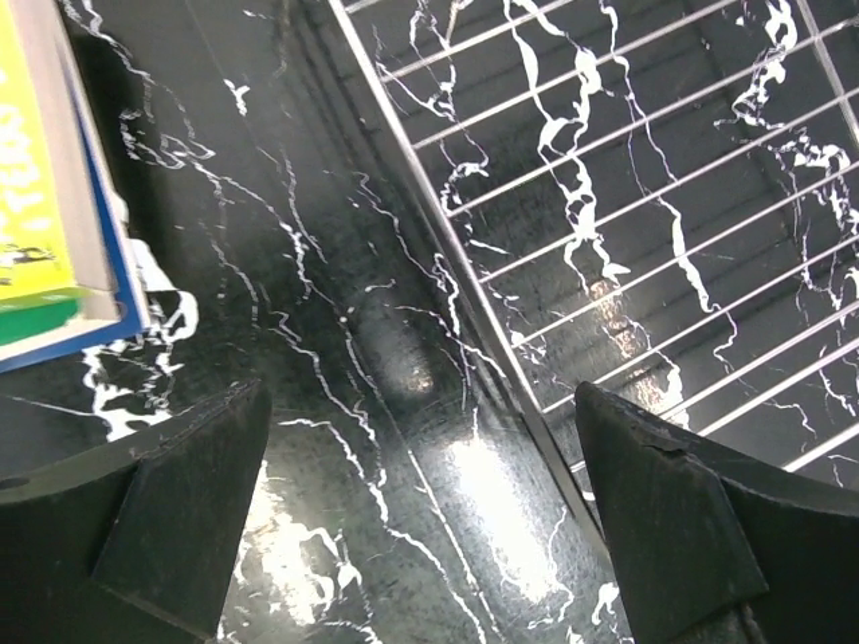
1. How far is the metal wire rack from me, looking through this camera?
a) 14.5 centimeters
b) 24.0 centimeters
b
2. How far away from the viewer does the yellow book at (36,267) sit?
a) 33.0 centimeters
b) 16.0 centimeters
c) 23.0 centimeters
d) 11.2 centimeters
b
